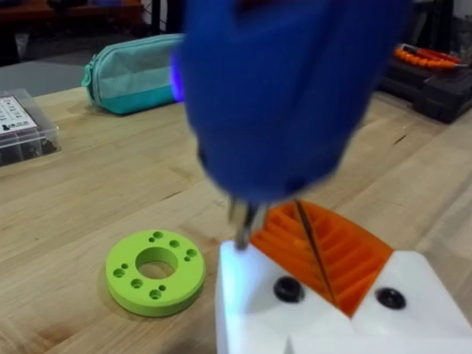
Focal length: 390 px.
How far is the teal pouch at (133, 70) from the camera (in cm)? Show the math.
Actual size ≈ 10.1 cm
Opposite edges: (127, 40), (141, 110)
Size in the image = √((141 - 127)² + (110 - 40)²) = 71 px
Depth = focal length · actual size / size in the image = 390 · 10.1 / 71 = 55.5 cm
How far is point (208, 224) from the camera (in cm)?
42.2
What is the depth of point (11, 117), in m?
0.490
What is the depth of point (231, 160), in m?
0.092
